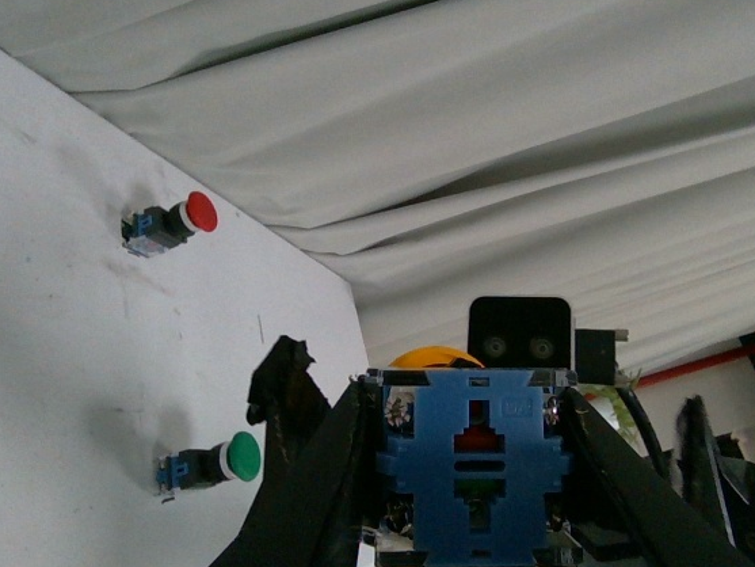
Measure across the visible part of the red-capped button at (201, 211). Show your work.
Real span: about 3.3 cm
Edge pixels: (188, 198), (216, 226)
Apparent span = sqrt((216 - 188)^2 + (226 - 198)^2) = 40 px
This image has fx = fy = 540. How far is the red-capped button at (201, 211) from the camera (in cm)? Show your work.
Depth = focal length * real span / apparent span = 540 * 3.3 / 40 = 44.5 cm
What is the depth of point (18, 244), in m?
0.375
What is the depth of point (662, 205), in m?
0.873
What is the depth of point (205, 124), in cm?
52.2
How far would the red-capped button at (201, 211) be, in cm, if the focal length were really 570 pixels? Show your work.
Depth = focal length * real span / apparent span = 570 * 3.3 / 40 = 47.0 cm
